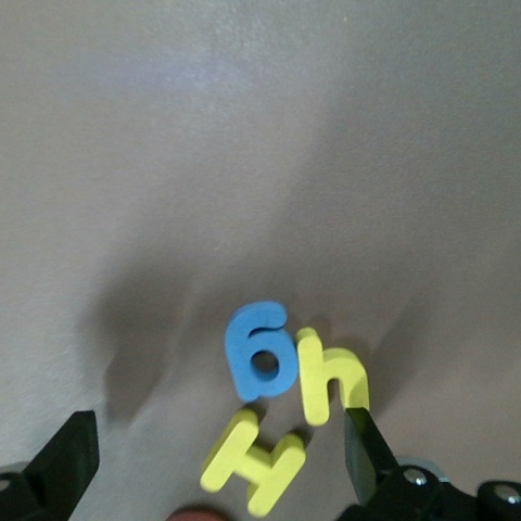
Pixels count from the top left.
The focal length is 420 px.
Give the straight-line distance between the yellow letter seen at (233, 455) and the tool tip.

2 centimeters from the fingertips.

